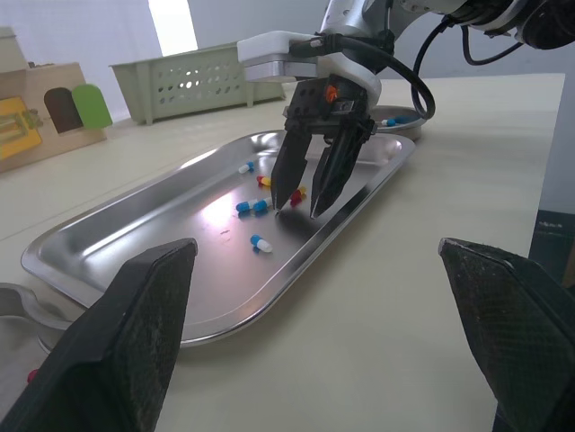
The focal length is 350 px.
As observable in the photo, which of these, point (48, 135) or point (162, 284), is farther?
point (48, 135)

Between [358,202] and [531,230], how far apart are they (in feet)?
0.364

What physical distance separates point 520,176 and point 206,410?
29.1 cm

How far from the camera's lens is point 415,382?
14.4 centimetres

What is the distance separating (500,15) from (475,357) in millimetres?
316

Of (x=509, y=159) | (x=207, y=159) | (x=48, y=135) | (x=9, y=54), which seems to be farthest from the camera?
(x=48, y=135)

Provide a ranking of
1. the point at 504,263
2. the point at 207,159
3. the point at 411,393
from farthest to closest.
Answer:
the point at 207,159, the point at 411,393, the point at 504,263

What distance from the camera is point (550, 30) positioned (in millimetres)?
292

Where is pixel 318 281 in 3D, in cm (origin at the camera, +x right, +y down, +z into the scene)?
(1.5, 4.0, 20.8)

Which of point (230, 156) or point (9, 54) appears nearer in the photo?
point (230, 156)

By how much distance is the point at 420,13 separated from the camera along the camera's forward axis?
301mm

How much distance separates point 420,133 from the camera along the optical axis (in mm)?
406

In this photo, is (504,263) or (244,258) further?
(244,258)

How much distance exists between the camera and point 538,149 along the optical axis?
13.17 inches

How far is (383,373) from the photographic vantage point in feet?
0.492

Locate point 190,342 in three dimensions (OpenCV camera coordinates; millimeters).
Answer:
(-42, 53, 145)

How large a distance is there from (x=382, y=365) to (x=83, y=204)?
335 mm

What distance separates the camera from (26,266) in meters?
0.224

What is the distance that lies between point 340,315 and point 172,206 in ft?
0.694

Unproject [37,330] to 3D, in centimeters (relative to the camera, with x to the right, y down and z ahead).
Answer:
(-13.3, 6.1, 17.9)

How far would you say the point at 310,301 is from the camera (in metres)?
0.194

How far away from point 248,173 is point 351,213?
176mm

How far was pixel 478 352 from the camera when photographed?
82 mm
